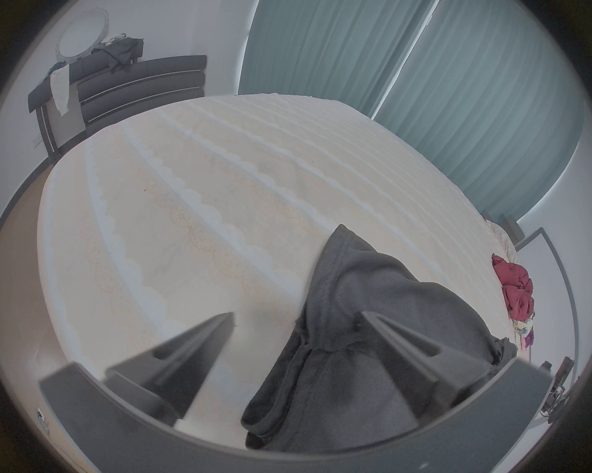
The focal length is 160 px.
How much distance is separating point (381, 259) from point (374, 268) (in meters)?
0.015

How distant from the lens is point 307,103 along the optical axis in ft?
1.738

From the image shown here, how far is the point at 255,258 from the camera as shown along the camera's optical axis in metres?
0.119

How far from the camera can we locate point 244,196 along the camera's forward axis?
150 mm

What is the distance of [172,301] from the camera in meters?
0.083

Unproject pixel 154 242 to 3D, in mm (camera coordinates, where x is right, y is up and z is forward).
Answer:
(-109, -5, 98)

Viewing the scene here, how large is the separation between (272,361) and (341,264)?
9.4 centimetres

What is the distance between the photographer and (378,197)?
0.234 metres

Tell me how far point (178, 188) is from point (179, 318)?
0.389 ft

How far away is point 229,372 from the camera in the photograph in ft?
0.238

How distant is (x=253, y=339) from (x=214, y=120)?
33.0cm

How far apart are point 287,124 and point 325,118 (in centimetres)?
22.4

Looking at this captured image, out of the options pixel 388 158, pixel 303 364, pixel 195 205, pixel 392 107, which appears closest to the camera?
pixel 303 364

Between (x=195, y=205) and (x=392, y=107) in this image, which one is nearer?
(x=195, y=205)

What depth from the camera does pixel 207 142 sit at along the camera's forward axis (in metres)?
0.184

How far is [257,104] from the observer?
346 millimetres

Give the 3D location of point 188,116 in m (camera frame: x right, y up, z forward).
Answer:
(-0.202, 0.227, 0.220)

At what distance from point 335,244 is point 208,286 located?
113 mm

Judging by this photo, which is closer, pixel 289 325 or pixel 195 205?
pixel 289 325

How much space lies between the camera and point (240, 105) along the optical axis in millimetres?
311

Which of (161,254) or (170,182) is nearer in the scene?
(161,254)

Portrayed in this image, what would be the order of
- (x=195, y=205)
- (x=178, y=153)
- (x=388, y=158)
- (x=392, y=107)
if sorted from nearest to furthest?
(x=195, y=205) < (x=178, y=153) < (x=388, y=158) < (x=392, y=107)

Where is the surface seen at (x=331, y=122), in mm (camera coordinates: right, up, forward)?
(114, 360, 429)
